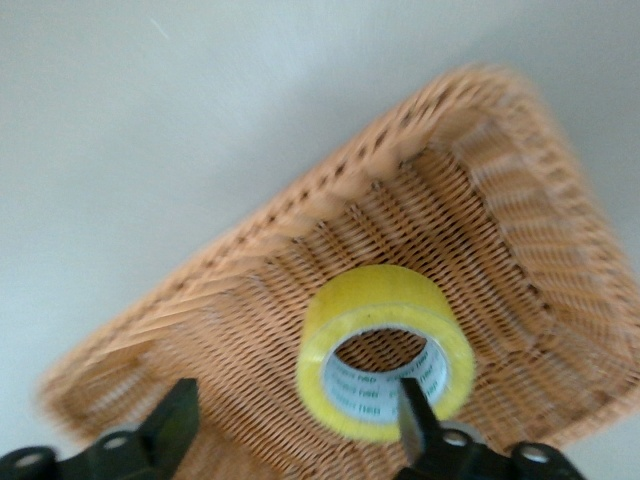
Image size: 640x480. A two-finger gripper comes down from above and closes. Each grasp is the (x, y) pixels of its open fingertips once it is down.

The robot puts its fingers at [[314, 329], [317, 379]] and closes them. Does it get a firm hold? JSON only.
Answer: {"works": false, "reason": "too_narrow"}

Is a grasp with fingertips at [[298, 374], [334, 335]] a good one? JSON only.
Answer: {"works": false, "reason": "finger_hits_object"}

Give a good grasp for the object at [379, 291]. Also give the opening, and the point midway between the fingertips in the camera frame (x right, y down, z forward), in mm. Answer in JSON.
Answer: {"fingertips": [[286, 359], [345, 351]], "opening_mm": 43, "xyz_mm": [-5, 78, 273]}

